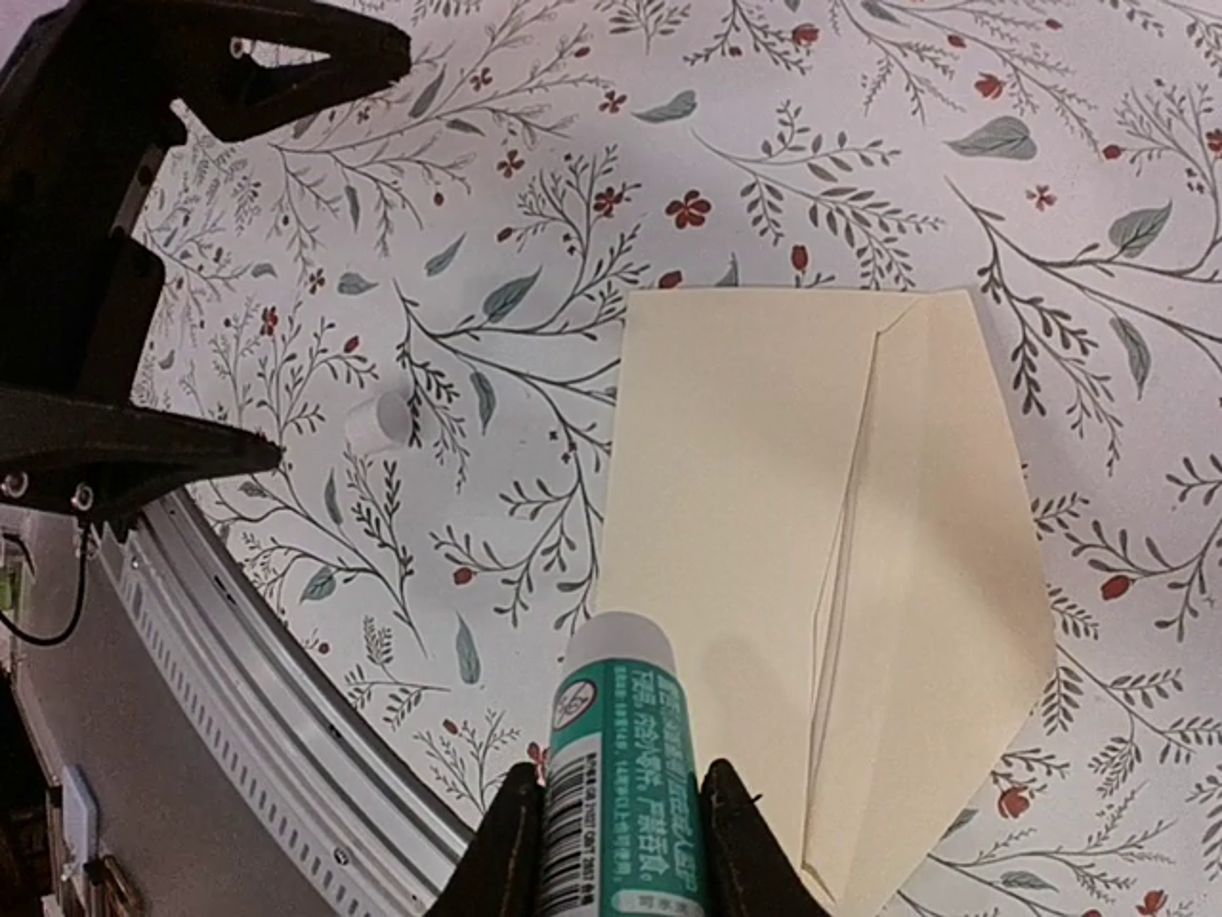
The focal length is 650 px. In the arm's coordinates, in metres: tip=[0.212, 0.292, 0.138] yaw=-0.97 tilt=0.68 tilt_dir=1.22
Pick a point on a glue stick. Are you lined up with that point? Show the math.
Glue stick: at (621, 803)
Spot straight below the gripper: (622, 788)
Gap right in the image ≈ 0.008 m
Gap up in the image ≈ 0.007 m, after correcting for the viewing angle (in raw pixels, the point is below the landing spot)
Image right, in the arm's axes = (cos(yaw), sin(yaw)) = (cos(-0.97), sin(-0.97)) = (0.565, -0.825)
Image up, in the arm's axes = (-sin(yaw), cos(yaw)) = (0.825, 0.565)
Move = gap right · image right + gap up · image up = 0.008 · (0.565, -0.825) + 0.007 · (0.825, 0.565) = (0.010, -0.003) m
Goal = tip + move = (0.212, 0.292) + (0.010, -0.003) = (0.222, 0.289) m
Distance to move = √(0.010² + (-0.003)²) = 0.010 m
Lined up (within 0.02 m)? 0.010 < 0.02, so yes
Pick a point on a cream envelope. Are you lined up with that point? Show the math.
Cream envelope: at (821, 530)
Spot straight below the gripper: (622, 788)
Gap right in the image ≈ 0.014 m
Gap up in the image ≈ 0.038 m
Image right, in the arm's axes = (cos(yaw), sin(yaw)) = (cos(-0.97), sin(-0.97)) = (0.565, -0.825)
Image up, in the arm's axes = (-sin(yaw), cos(yaw)) = (0.825, 0.565)
Move = gap right · image right + gap up · image up = 0.014 · (0.565, -0.825) + 0.038 · (0.825, 0.565) = (0.039, 0.010) m
Goal = tip + move = (0.212, 0.292) + (0.039, 0.010) = (0.251, 0.302) m
Distance to move = √(0.039² + 0.010²) = 0.040 m
Lined up (within 0.02 m)? 0.040 ≥ 0.02, so no
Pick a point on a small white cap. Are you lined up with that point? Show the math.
Small white cap: at (379, 421)
Spot straight below the gripper: (622, 788)
Gap right in the image ≈ -0.162 m
Gap up in the image ≈ 0.087 m
Image right, in the arm's axes = (cos(yaw), sin(yaw)) = (cos(-0.97), sin(-0.97)) = (0.565, -0.825)
Image up, in the arm's axes = (-sin(yaw), cos(yaw)) = (0.825, 0.565)
Move = gap right · image right + gap up · image up = -0.162 · (0.565, -0.825) + 0.087 · (0.825, 0.565) = (-0.020, 0.183) m
Goal = tip + move = (0.212, 0.292) + (-0.020, 0.183) = (0.192, 0.475) m
Distance to move = √((-0.020)² + 0.183²) = 0.184 m
Lined up (within 0.02 m)? 0.184 ≥ 0.02, so no
